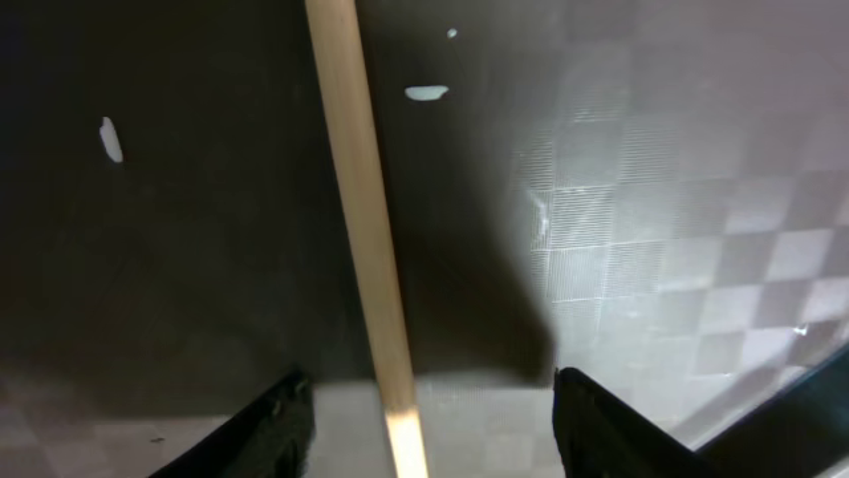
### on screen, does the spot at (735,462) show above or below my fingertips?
In the frame, the spot at (735,462) is below the fingertips.

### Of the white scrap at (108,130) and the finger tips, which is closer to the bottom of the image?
The finger tips are nearer the bottom of the image than the white scrap at (108,130).

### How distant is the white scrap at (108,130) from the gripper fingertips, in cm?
8 cm, roughly.

